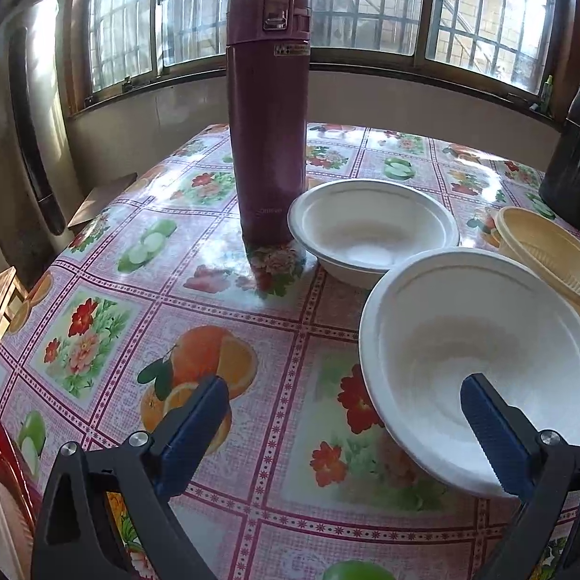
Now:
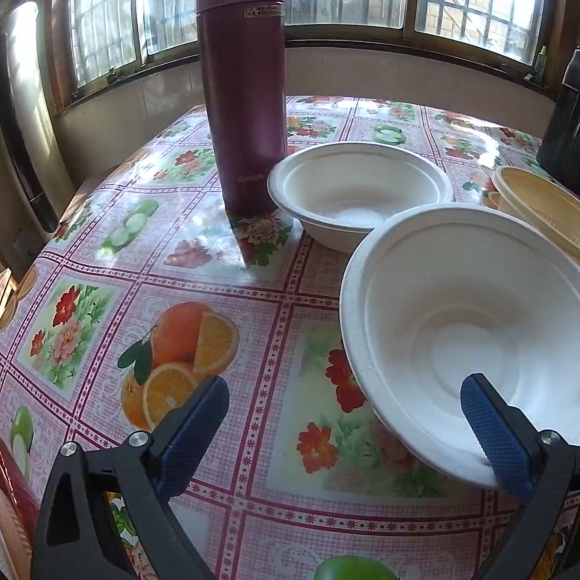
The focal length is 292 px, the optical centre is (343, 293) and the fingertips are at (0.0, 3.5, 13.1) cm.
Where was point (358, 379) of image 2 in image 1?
[373, 398]
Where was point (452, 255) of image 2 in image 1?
[455, 294]
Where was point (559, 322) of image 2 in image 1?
[552, 357]
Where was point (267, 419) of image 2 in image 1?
[283, 437]
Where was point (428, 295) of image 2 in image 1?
[433, 330]
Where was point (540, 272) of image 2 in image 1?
[535, 310]
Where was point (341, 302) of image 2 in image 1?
[360, 332]
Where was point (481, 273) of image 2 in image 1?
[481, 311]
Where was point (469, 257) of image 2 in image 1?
[470, 296]
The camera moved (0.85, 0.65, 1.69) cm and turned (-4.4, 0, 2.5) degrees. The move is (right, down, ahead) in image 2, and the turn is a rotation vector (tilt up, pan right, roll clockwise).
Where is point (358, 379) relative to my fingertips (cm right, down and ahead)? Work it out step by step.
Same point in image 1: (373, 398)
Lens distortion: too large to triangulate
Estimated depth ≈ 9.3 cm
Right of the camera = (x - centre x) * depth / focal length = (358 - 343) * 9.3 / 292 = 0.5 cm
Down from the camera = (y - centre y) * depth / focal length = (379 - 293) * 9.3 / 292 = 2.7 cm
Offset = (right, down, depth) - fingertips = (0.5, 2.7, 9.3) - (0.0, 3.5, 13.1) = (0.5, -0.8, -3.8) cm
Between the fingers? maybe
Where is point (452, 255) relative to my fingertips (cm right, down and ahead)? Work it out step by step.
Same point in image 1: (455, 294)
Lens distortion: too large to triangulate
Estimated depth ≈ 16.1 cm
Right of the camera ≈ 6.4 cm
Down from the camera ≈ -2.2 cm
Offset = (right, down, depth) - fingertips = (6.4, -2.2, 16.1) - (0.0, 3.5, 13.1) = (6.4, -5.7, 3.0) cm
Between the fingers? no
